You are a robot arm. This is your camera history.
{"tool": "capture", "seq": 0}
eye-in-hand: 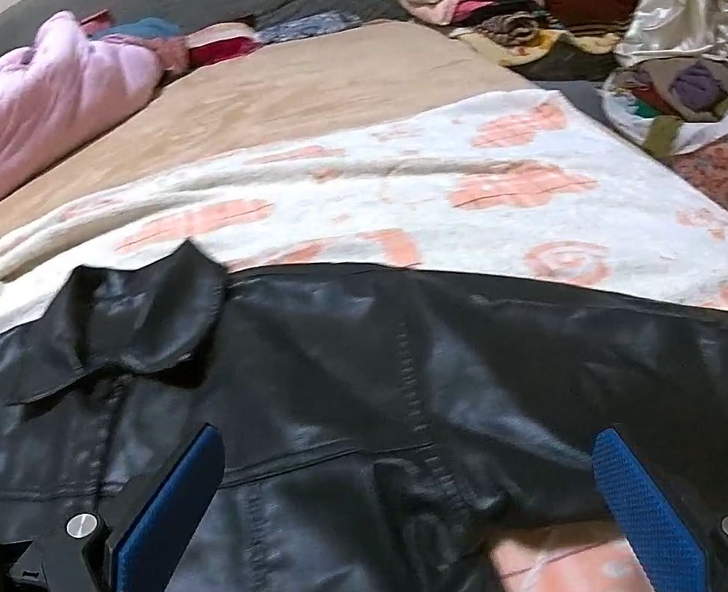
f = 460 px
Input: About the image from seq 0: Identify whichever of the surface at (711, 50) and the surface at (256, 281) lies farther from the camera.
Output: the surface at (711, 50)
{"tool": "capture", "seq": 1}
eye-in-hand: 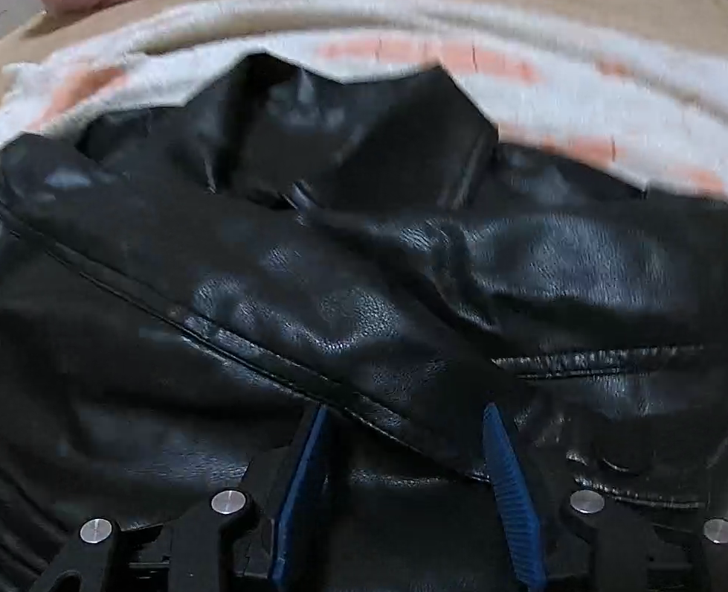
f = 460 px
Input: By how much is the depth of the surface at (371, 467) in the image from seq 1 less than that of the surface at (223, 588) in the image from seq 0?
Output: 0.061 m
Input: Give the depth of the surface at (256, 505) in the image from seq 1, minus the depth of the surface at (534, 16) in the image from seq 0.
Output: -1.145 m
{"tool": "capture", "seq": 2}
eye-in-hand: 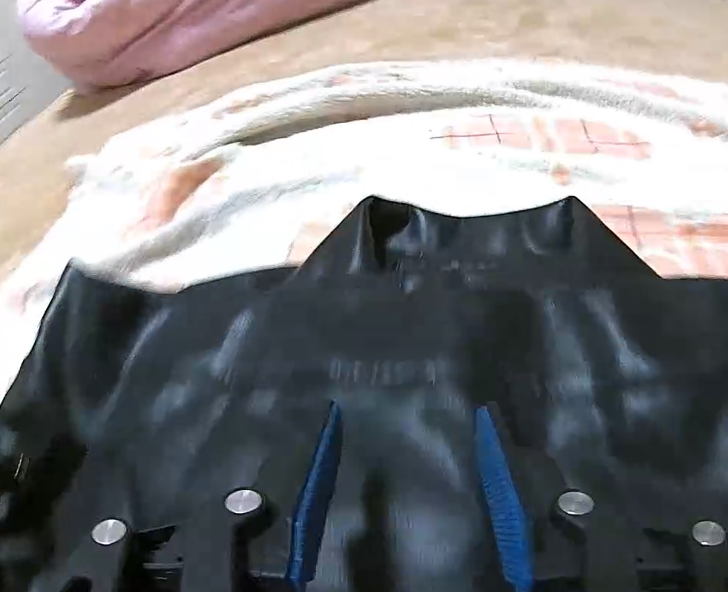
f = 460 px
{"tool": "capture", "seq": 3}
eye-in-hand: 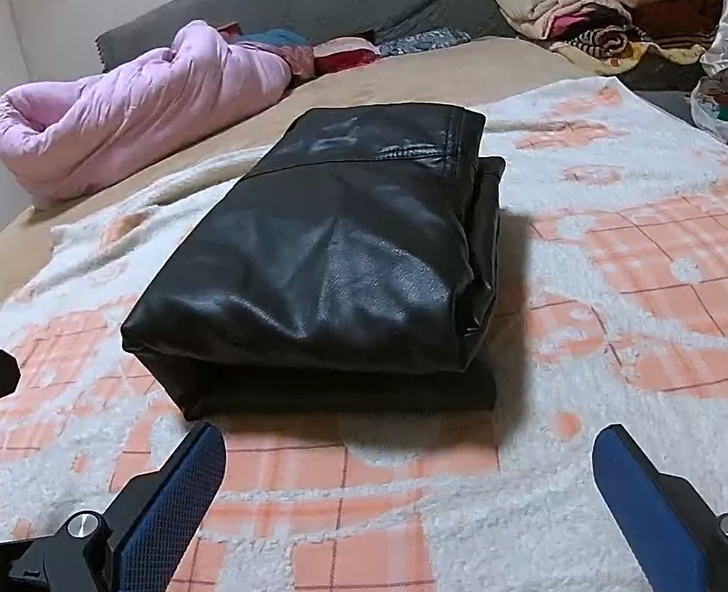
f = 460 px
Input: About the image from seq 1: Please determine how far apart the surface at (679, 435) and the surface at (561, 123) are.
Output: about 0.209 m
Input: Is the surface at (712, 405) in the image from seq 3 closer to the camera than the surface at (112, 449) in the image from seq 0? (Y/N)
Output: Y
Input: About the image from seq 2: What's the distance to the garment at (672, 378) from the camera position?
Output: about 0.134 m
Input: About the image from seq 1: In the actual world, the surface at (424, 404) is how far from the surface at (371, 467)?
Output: about 0.022 m
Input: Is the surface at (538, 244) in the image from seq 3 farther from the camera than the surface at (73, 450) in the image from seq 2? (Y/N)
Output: Y
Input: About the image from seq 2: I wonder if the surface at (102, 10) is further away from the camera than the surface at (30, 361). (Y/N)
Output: Y
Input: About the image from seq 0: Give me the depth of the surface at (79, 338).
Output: about 0.309 m
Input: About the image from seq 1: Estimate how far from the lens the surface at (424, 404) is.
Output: about 0.112 m
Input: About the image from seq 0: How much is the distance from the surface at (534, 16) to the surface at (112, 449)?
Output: about 1.583 m
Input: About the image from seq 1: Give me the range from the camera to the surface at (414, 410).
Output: about 0.112 m
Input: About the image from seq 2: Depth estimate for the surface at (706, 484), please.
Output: about 0.107 m
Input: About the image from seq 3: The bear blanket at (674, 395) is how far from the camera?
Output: about 0.185 m
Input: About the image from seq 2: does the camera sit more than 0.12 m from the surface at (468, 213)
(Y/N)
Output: Y
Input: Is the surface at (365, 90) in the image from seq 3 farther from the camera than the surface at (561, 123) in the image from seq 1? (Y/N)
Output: Y
